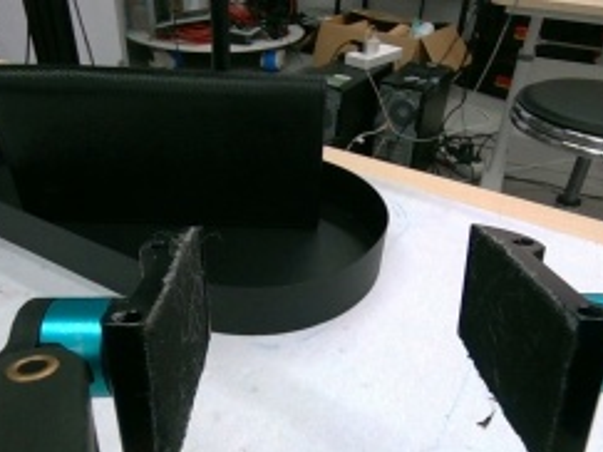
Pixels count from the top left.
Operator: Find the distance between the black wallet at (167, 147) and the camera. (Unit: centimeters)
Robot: I'd say 30.6 cm.
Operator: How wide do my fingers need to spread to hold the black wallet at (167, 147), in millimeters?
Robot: 92 mm, roughly.
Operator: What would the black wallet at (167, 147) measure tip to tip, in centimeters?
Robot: Best guess, 18.3 cm.
